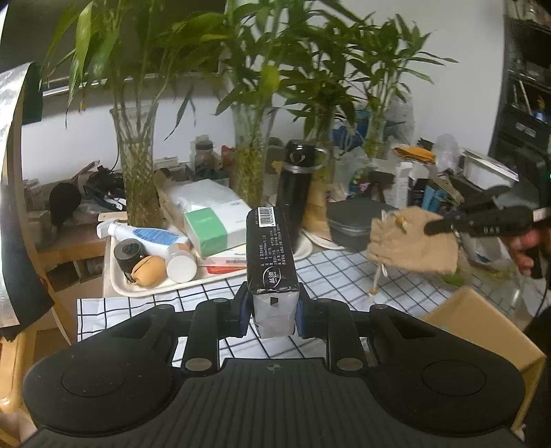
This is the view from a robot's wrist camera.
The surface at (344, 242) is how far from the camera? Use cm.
56 cm.

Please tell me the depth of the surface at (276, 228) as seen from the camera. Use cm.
14 cm.

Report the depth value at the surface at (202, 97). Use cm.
92 cm.

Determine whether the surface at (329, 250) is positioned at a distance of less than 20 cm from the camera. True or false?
False.

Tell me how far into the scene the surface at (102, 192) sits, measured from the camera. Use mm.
636 mm.

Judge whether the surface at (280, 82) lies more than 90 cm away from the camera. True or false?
False.

